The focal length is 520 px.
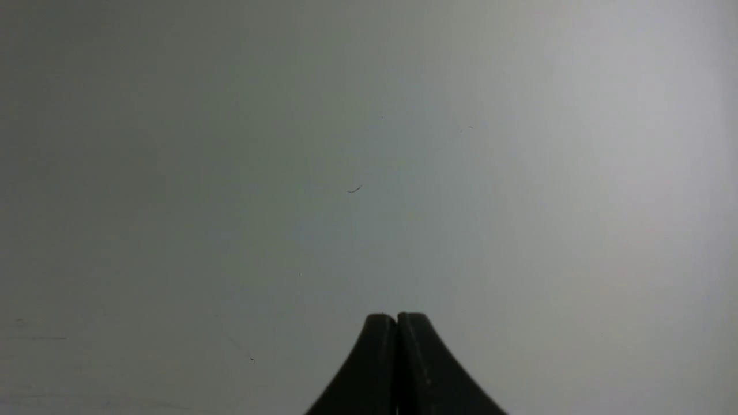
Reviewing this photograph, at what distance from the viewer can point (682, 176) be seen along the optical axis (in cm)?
37.0

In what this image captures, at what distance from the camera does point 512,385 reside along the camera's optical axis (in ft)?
1.06

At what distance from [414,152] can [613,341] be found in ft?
0.61

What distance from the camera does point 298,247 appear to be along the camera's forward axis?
286 millimetres

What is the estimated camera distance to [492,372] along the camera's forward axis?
0.32 meters

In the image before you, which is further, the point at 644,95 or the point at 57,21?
the point at 644,95

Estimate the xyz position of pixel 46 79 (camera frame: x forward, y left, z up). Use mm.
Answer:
(254, 161, 66)

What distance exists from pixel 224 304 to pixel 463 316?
0.14 m

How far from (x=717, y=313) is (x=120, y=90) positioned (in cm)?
41.1

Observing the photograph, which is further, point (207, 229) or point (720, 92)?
point (720, 92)

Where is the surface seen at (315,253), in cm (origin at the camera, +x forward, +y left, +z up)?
(28.9, 3.6, -2.0)

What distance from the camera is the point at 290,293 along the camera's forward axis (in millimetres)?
283

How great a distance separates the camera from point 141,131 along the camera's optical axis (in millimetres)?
265

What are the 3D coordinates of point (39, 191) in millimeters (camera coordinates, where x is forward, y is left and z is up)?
(251, 162, 12)

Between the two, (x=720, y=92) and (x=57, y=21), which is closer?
(x=57, y=21)

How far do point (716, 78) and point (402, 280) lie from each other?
281 millimetres

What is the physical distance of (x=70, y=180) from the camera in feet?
0.84

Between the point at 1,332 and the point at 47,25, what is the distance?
148 millimetres

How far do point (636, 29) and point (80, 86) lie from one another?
1.139 ft

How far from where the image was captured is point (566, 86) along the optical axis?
1.131 ft

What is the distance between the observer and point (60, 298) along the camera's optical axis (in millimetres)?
251
